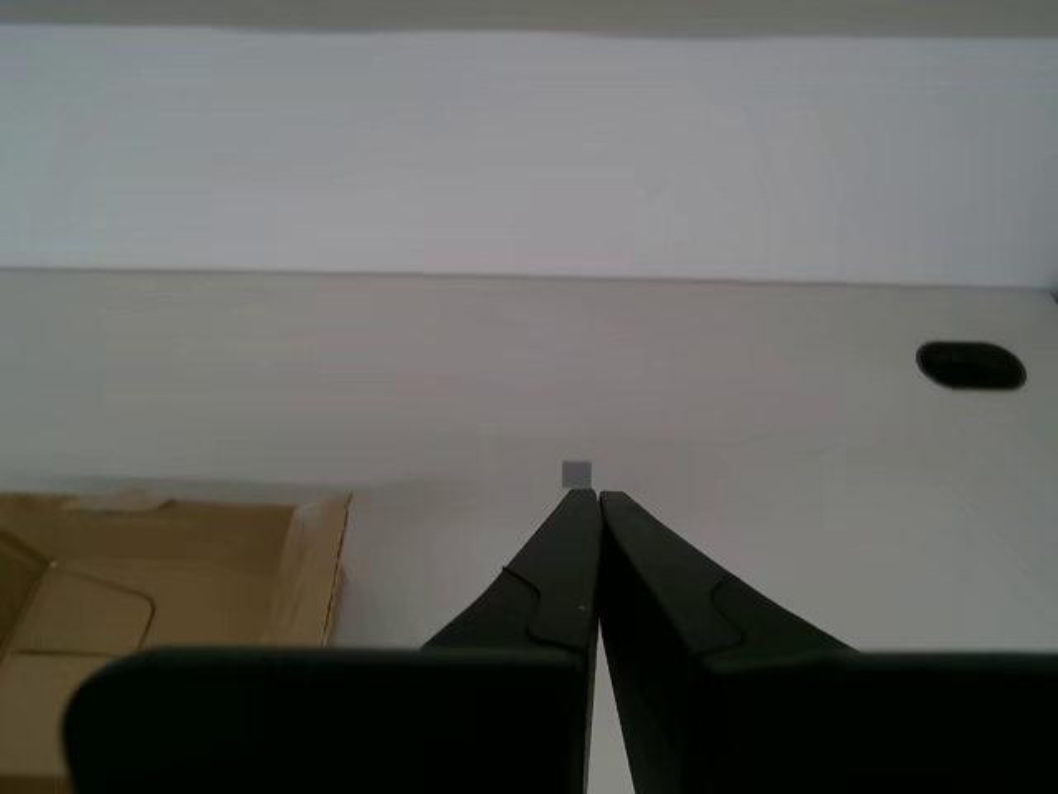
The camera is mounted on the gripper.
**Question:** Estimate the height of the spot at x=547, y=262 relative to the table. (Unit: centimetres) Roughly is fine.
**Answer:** 2

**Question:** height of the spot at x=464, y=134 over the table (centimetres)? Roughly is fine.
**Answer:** 17

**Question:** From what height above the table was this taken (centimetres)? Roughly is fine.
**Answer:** 48

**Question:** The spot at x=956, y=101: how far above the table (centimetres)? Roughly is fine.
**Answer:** 19

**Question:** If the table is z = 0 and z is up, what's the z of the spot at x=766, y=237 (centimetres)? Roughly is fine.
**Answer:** 5

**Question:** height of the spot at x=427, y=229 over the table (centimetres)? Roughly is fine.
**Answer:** 7

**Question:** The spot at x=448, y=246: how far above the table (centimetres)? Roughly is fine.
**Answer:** 4

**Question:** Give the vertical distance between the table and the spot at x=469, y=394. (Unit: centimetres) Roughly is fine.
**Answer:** 0

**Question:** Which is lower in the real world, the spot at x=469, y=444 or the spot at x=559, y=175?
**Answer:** spot at x=469, y=444

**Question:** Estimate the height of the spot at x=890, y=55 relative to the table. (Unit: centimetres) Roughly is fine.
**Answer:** 23

